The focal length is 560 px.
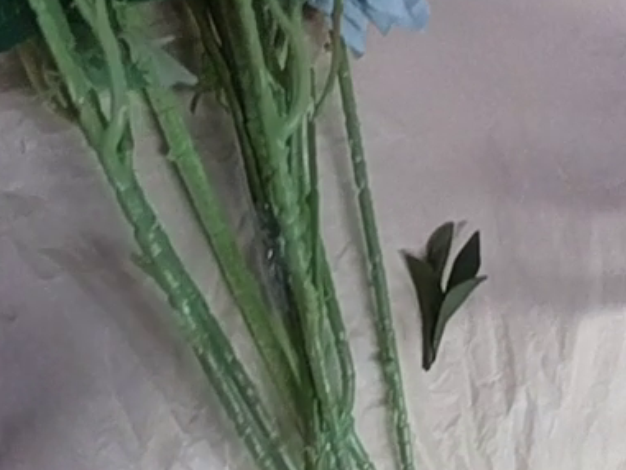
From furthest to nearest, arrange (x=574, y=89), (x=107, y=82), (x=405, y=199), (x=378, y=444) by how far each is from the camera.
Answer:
(x=574, y=89), (x=405, y=199), (x=378, y=444), (x=107, y=82)

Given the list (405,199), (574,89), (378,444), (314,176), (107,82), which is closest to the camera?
(107,82)

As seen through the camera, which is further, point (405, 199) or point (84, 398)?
point (405, 199)

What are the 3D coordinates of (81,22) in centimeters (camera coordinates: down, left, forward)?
(-4.9, 5.3, 11.5)

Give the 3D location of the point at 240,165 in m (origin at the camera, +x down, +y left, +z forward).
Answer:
(-0.022, 0.023, 0.178)

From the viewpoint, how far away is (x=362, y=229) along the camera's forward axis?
202mm

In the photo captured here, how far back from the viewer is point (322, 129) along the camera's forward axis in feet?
0.661

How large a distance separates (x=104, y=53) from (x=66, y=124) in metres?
0.046

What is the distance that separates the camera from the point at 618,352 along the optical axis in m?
0.218

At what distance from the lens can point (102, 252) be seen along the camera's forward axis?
152mm

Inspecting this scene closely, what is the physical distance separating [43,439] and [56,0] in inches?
4.25

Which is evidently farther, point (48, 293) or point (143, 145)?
point (143, 145)

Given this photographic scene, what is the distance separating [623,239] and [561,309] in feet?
0.147

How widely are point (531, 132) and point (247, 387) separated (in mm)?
172

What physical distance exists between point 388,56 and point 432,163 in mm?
50

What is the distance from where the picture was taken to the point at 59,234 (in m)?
0.146

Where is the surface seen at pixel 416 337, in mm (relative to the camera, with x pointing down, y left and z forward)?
(39, -39, 208)

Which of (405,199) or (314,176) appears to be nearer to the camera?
(314,176)

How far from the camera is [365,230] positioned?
201 millimetres

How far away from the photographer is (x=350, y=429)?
185 mm

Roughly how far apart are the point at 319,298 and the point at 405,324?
5.7 centimetres

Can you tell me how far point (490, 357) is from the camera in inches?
8.69

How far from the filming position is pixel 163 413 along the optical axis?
0.489ft
